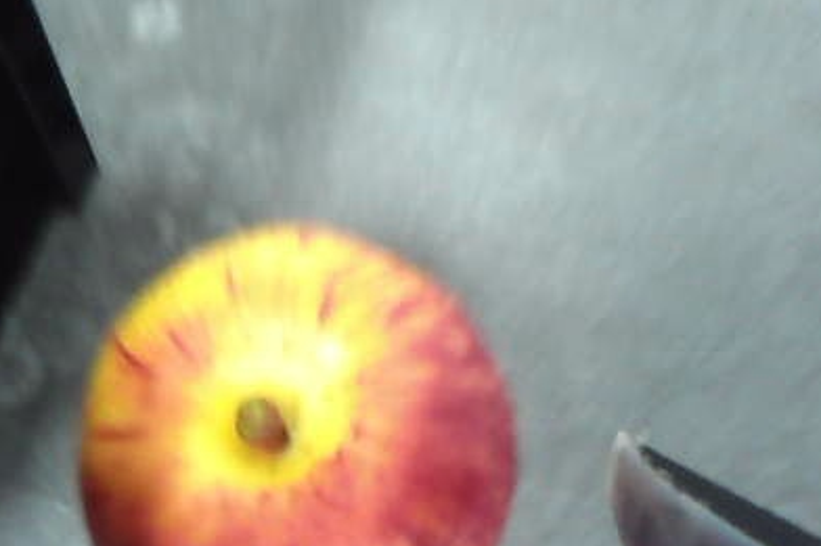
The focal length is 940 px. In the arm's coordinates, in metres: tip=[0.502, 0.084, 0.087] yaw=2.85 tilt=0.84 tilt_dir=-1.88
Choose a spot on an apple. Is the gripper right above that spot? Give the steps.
Apple: pixel (300, 448)
Spot straight below the gripper: (298, 465)
Error right in the image ≈ 0.000 m
Error up in the image ≈ 0.003 m
Image right, in the arm's axes = (cos(yaw), sin(yaw)) = (cos(2.85), sin(2.85)) = (-0.958, 0.287)
Image up, in the arm's axes = (-sin(yaw), cos(yaw)) = (-0.287, -0.958)
Move = error right × image right + error up × image up = 0.000 × (-0.958, 0.287) + 0.003 × (-0.287, -0.958) = (-0.001, -0.003) m
Target = tip + move = (0.502, 0.084) + (-0.001, -0.003) = (0.501, 0.081) m
Distance to move = √((-0.001)² + (-0.003)²) = 0.003 m
Lined up (within 0.02 m)? 0.003 < 0.02, so yes
